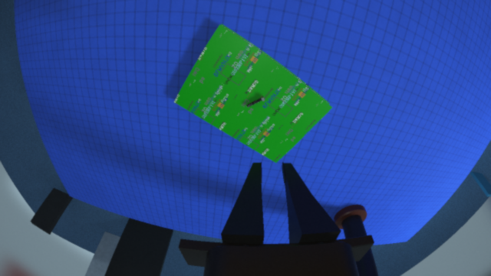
Distance from the fingertips to the book: 172 mm.
Along the tool axis, the bolt sits beyond the tool tip by 164 mm.
For alignment with the spot at <170, 171>, the direction of travel is left.
Distance from the fingertips to the spot at <347, 109>: 234 mm.
From the lens, the spot at <383, 128> is about 338 mm away.
The left/right gap between the gripper fingers and the bolt measures 9 mm left.
The forward offset of the spot at <170, 171> from the gripper's fingertips along the gripper's axis is 195 mm.
